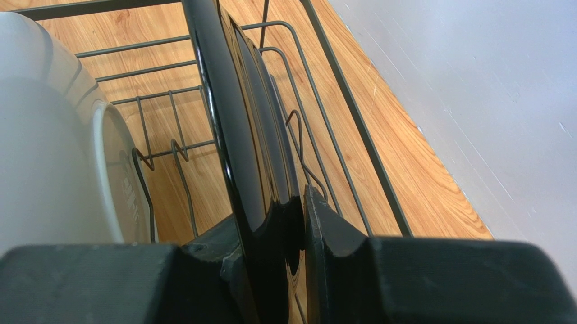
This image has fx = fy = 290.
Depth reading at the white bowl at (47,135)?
~0.11m.
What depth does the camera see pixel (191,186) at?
~0.28m.
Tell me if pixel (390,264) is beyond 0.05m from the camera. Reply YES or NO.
NO.
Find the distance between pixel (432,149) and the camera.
~0.34m.
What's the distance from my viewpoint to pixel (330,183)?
~0.30m.
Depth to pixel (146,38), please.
~0.32m.
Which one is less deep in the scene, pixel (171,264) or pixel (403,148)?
Pixel (171,264).
